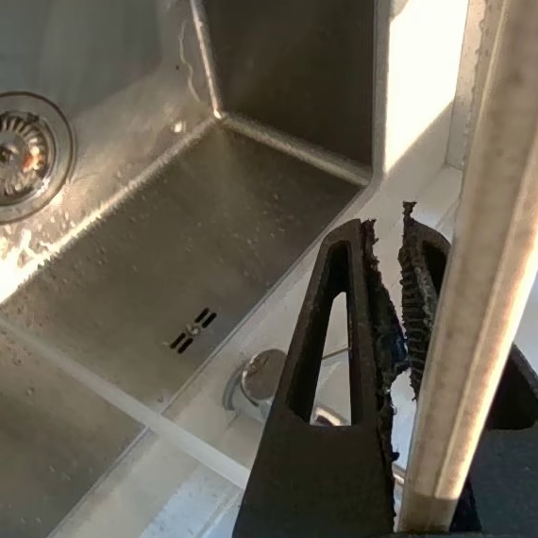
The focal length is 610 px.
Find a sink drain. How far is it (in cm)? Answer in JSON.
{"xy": [8, 159], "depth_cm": 50.8}
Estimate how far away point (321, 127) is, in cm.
64.4
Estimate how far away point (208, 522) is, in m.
0.54
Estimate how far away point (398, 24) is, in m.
0.53
